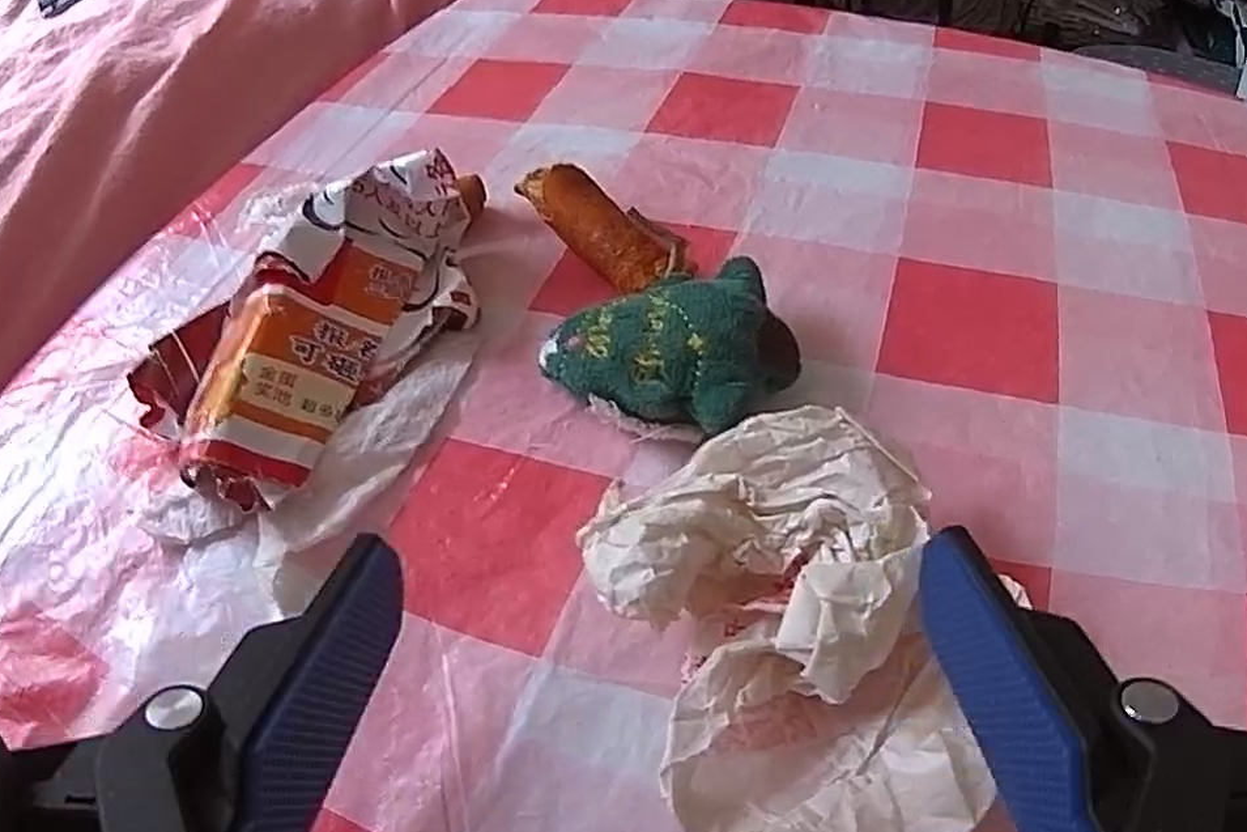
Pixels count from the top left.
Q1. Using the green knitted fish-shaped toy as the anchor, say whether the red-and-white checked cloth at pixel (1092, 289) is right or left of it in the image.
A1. right

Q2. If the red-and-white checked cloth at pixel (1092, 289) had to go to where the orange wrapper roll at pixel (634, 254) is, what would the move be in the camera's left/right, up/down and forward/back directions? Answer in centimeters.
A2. left by 15.1, then up by 1.0, then forward by 1.3

